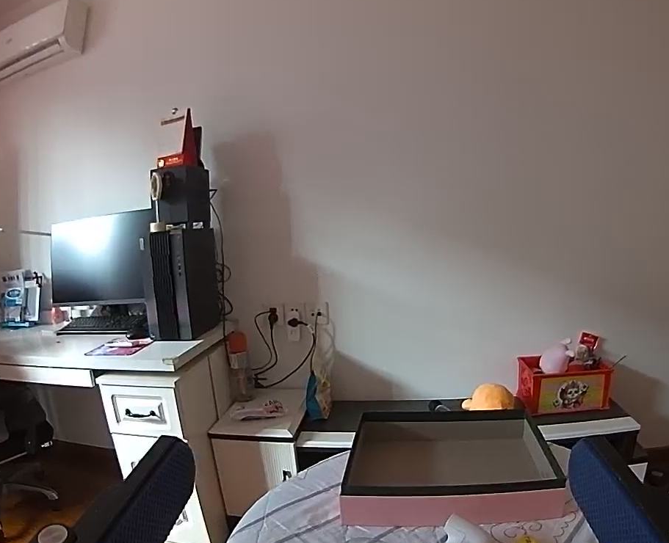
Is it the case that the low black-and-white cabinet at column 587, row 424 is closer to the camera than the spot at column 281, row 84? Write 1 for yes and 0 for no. 1
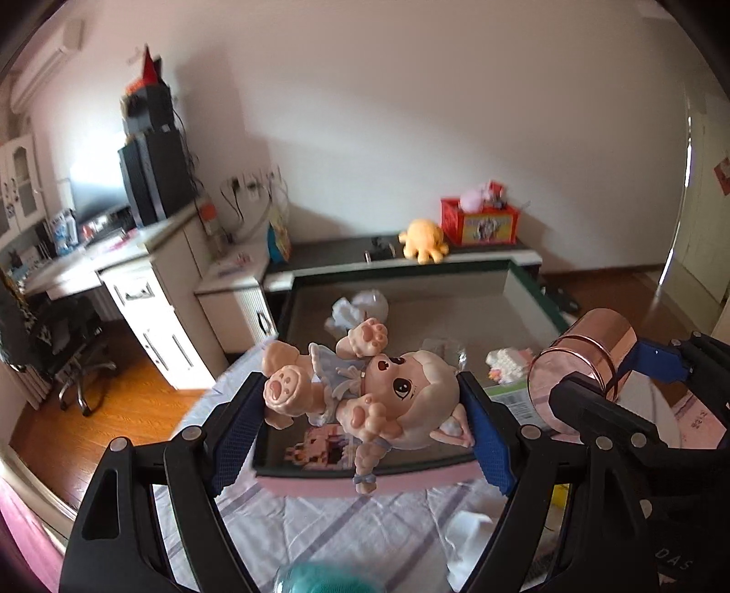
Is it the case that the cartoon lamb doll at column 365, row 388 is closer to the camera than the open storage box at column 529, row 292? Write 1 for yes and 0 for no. 1
